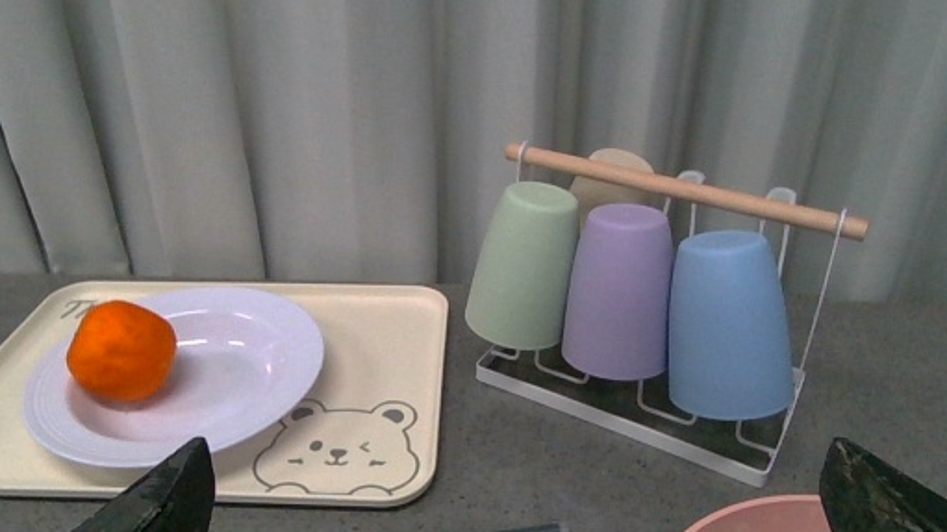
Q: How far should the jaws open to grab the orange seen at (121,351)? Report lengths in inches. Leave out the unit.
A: 2.7
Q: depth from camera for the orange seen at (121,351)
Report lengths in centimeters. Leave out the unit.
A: 53.6
